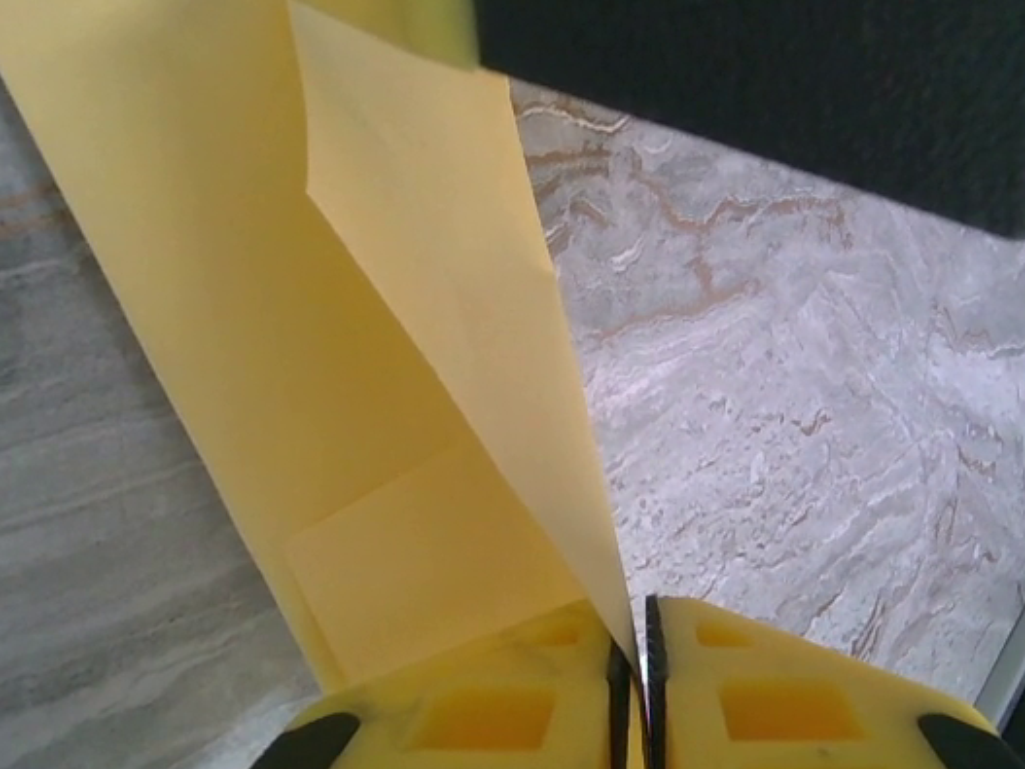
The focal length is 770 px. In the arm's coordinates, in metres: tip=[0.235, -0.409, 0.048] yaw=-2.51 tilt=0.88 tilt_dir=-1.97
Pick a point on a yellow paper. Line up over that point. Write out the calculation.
Yellow paper: pixel (148, 67)
Going straight down, the gripper lands at: (496, 582)
Gap right in the picture ≈ -0.045 m
Gap up in the picture ≈ 0.066 m
Picture right, in the arm's axes = (cos(yaw), sin(yaw)) = (cos(-2.51), sin(-2.51)) = (-0.807, -0.590)
Picture up, in the arm's axes = (-sin(yaw), cos(yaw)) = (0.590, -0.807)
Move = gap right × picture right + gap up × picture up = -0.045 × (-0.807, -0.590) + 0.066 × (0.590, -0.807) = (0.075, -0.027) m
Goal = tip + move = (0.235, -0.409) + (0.075, -0.027) = (0.310, -0.436) m
Length of the move = √(0.075² + (-0.027)²) = 0.080 m
Already lined up (within 0.02 m)? 0.080 ≥ 0.02, so no
